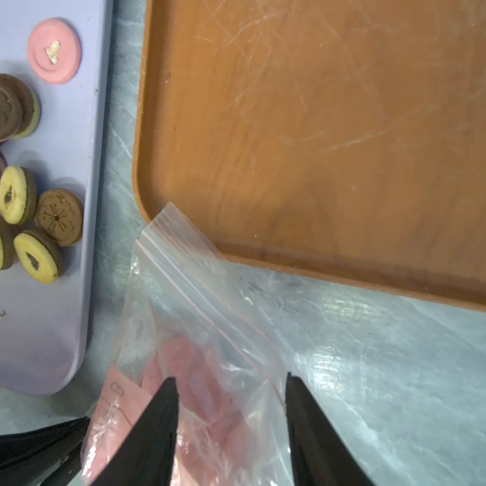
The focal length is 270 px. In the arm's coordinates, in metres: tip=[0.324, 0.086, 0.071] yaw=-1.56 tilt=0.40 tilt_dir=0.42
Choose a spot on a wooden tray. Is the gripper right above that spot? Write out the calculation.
Wooden tray: pixel (396, 147)
Going straight down, the gripper lands at: (251, 323)
Offset right in the picture ≈ 0.069 m
Offset up in the picture ≈ 0.087 m
Picture right, in the arm's axes = (cos(yaw), sin(yaw)) = (cos(-1.56), sin(-1.56)) = (0.011, -1.000)
Picture up, in the arm's axes = (-sin(yaw), cos(yaw)) = (1.000, 0.011)
Move = offset right × picture right + offset up × picture up = 0.069 × (0.011, -1.000) + 0.087 × (1.000, 0.011) = (0.088, -0.068) m
New position = tip + move = (0.324, 0.086) + (0.088, -0.068) = (0.412, 0.018) m
Distance to move = √(0.088² + (-0.068)²) = 0.111 m
Lined up (within 0.02 m)? 0.111 ≥ 0.02, so no
